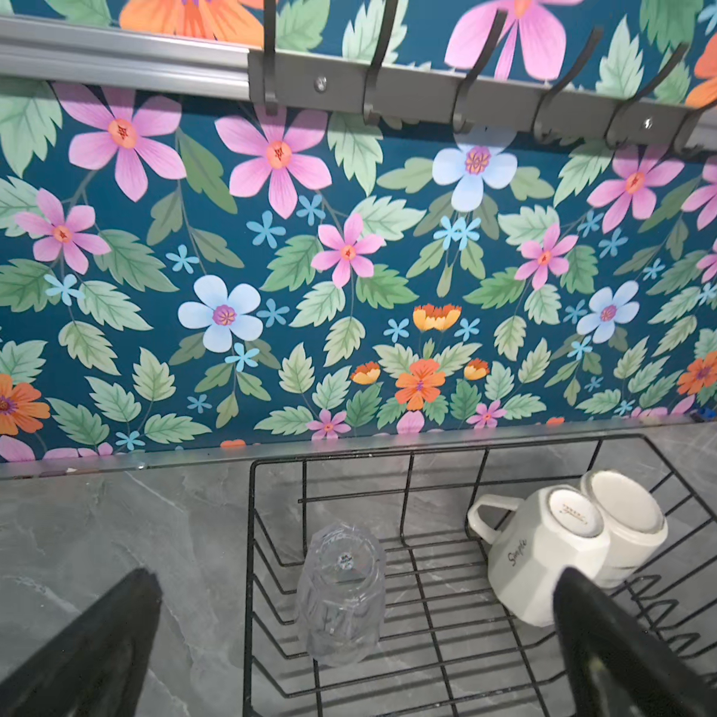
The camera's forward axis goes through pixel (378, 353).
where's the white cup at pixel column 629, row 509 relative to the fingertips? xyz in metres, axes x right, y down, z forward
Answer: 0.267, 0.088, 0.303
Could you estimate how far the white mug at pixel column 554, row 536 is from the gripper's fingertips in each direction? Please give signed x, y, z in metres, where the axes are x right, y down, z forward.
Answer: 0.160, 0.086, 0.238
